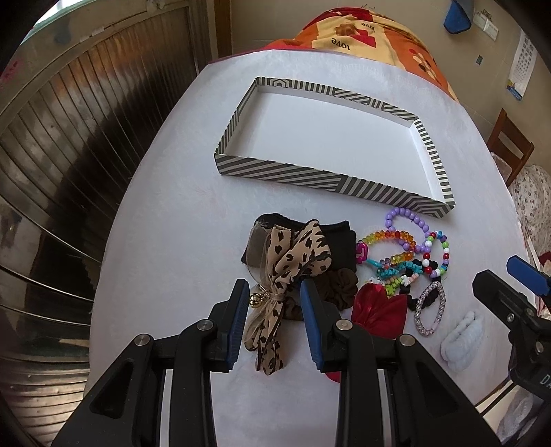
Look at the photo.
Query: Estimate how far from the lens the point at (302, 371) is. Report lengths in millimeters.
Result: 167 mm
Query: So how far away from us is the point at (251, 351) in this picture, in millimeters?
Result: 166 mm
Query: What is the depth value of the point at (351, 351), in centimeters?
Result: 6.1 cm
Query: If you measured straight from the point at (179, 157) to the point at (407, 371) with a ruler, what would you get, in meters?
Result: 0.315 m
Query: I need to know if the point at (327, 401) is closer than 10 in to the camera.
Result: yes
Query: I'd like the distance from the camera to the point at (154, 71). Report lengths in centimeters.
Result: 32.5 cm
